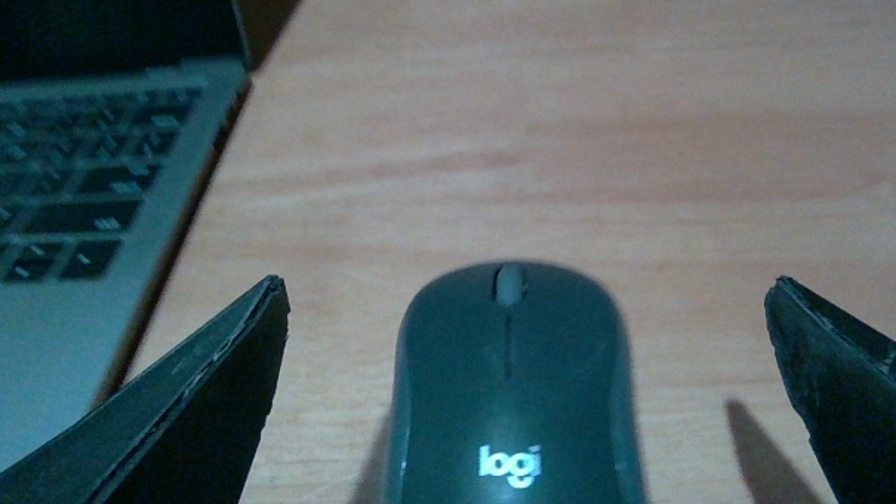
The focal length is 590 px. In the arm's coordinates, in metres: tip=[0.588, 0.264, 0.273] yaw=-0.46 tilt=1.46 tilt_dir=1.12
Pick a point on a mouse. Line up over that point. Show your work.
Mouse: pixel (508, 399)
Where the gripper would land: (528, 368)
Offset right in the picture ~ -0.004 m
Offset up in the picture ~ -0.005 m
Picture right, in the arm's axes = (cos(yaw), sin(yaw)) = (cos(-0.46), sin(-0.46)) = (0.896, -0.444)
Picture up, in the arm's axes = (-sin(yaw), cos(yaw)) = (0.444, 0.896)
Move = offset right * picture right + offset up * picture up = -0.004 * (0.896, -0.444) + (-0.005) * (0.444, 0.896) = (-0.006, -0.003) m
Goal = tip + move = (0.588, 0.264) + (-0.006, -0.003) = (0.582, 0.261) m
Length of the move = sqrt((-0.006)**2 + (-0.003)**2) = 0.007 m
Lined up before the move (within 0.02 m)? 0.007 < 0.02, so yes
